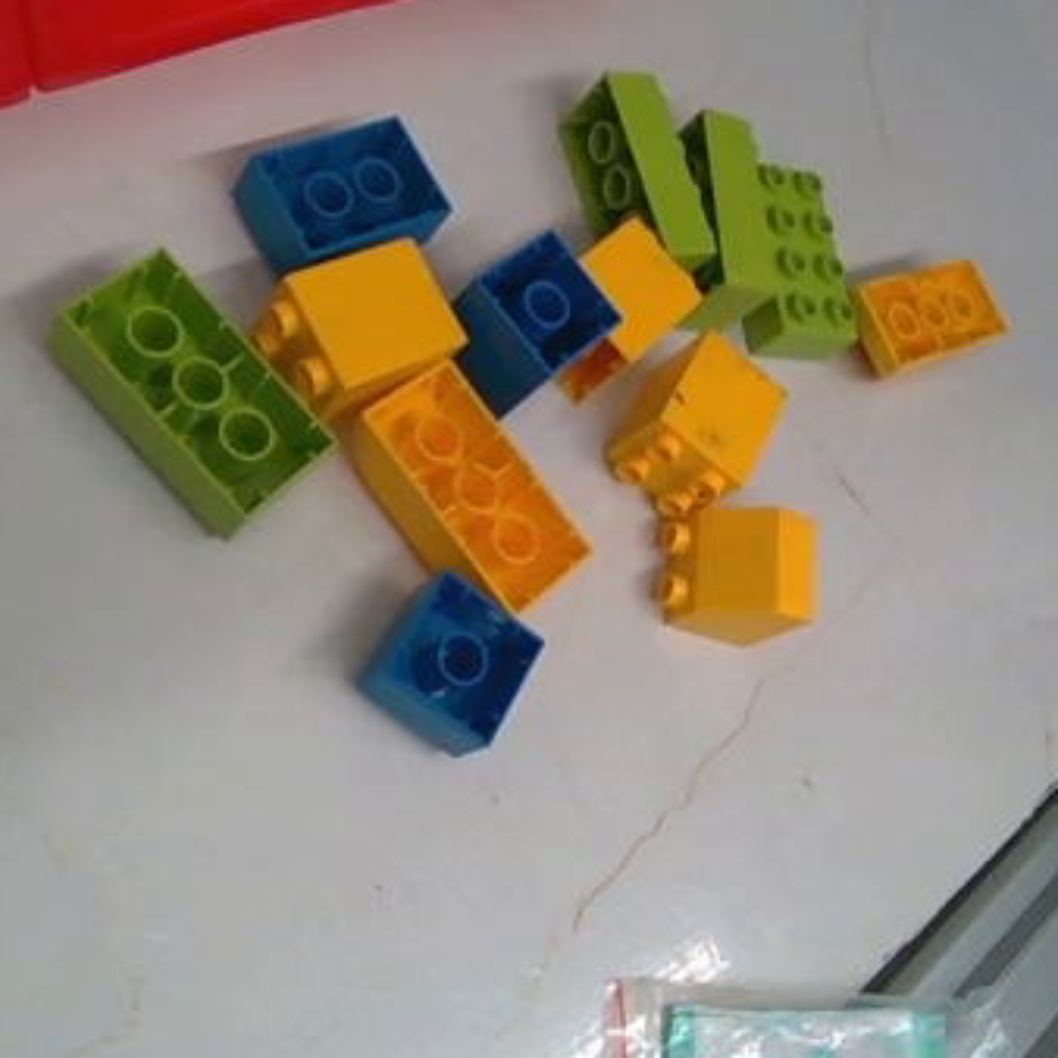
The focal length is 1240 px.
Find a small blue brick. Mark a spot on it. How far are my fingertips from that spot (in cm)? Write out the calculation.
Where the fingertips would meet: at (567, 916), depth ≈ 9.4 cm
Small blue brick: at (452, 671), depth ≈ 29.9 cm
Ahead = object depth - fingertip depth = 29.9 - 9.4 = 20.5 cm
Right of the fingertips ≈ -2.4 cm
Down from the fingertips ≈ 1.7 cm
Straight-line distance = √(ahead² + right² + down²) = √(20.5² + (-2.4)² + 1.7²) = 20.7 cm
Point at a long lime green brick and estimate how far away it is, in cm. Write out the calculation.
Position in the image: (173, 374)
Opposite edges: (95, 290), (281, 493)
Size in the image = √((281 - 95)² + (493 - 290)²) = 275 px
True size ≈ 6.3 cm
Distance from the camera = focal length × true size / size in the image = 1240 × 6.3 / 275 = 28.4 cm
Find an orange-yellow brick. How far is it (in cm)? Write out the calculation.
Position in the image: (442, 467)
Opposite edges: (387, 396), (538, 596)
Size in the image = √((538 - 387)² + (596 - 396)²) = 251 px
True size ≈ 6.4 cm
Distance from the camera = focal length × true size / size in the image = 1240 × 6.4 / 251 = 31.6 cm
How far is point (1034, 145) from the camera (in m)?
0.541
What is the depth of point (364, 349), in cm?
30.2
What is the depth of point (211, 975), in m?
0.265
